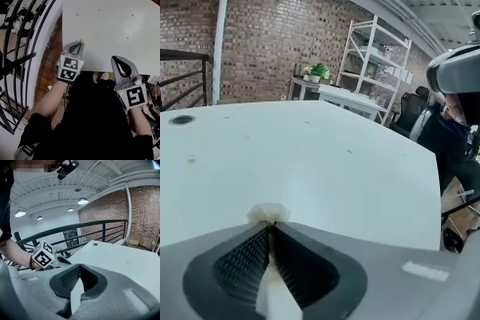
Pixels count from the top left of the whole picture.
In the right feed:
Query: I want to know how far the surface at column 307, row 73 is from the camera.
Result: Looks like 200.6 centimeters.
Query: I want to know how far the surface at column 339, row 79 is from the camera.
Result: Looks like 270.4 centimeters.
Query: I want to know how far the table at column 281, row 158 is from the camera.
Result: Looks like 24.1 centimeters.
